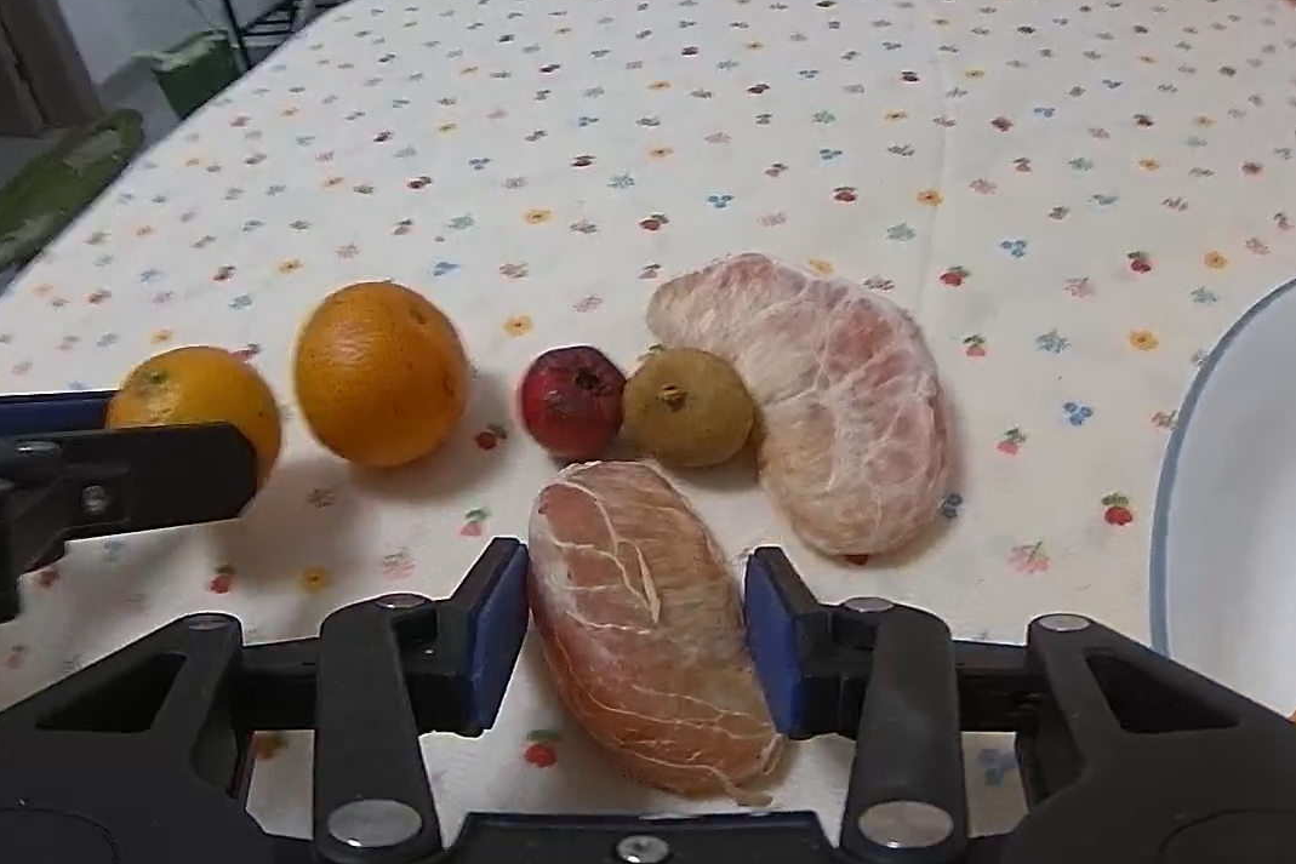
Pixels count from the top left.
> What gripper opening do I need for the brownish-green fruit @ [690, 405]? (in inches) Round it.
Just about 1 in.
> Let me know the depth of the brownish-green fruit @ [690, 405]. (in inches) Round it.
Estimated at 7 in.
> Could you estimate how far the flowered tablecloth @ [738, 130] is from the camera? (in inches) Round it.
Estimated at 12 in.
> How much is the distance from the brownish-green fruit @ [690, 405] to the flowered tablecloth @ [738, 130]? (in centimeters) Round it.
Best guess: 14 cm.
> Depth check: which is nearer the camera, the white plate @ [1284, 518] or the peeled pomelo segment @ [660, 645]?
Pretty sure it's the peeled pomelo segment.
